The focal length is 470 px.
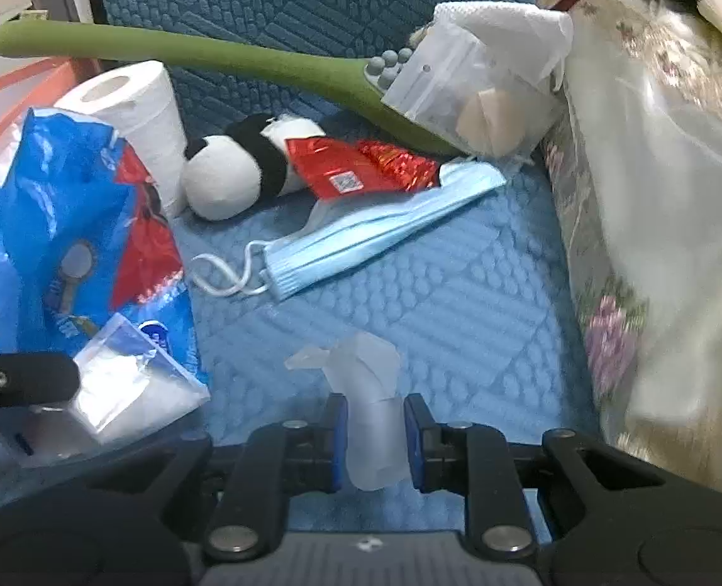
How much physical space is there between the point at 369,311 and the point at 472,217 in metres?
0.104

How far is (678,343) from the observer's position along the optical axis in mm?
144

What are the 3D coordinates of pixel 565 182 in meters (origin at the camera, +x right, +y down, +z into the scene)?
(0.132, -0.072, 0.275)

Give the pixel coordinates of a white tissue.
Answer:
(524, 32)

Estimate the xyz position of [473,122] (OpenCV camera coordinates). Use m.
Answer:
(0.081, -0.124, 0.315)

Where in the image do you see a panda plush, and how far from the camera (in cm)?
(238,174), 29.5 cm

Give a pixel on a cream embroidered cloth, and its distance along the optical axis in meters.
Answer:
(709, 218), 0.146 meters

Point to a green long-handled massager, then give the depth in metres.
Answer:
(212,55), 0.310 metres

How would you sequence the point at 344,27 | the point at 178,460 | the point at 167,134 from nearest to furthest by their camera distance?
1. the point at 178,460
2. the point at 167,134
3. the point at 344,27

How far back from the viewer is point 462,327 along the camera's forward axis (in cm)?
24.7

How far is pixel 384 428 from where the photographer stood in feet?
0.449

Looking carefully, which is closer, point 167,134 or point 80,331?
point 80,331

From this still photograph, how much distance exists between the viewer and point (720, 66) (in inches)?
6.12

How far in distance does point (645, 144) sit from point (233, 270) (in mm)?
249

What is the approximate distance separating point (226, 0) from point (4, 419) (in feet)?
1.088

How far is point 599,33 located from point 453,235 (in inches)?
6.72

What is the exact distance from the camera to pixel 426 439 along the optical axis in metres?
0.103

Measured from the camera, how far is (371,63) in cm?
32.2

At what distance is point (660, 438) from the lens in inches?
5.55

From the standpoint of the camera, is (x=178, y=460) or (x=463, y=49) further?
(x=463, y=49)

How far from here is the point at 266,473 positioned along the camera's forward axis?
7.5 centimetres

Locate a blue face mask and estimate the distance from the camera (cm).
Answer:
[364,237], 27.1 cm

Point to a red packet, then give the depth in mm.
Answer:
[358, 169], 278 mm
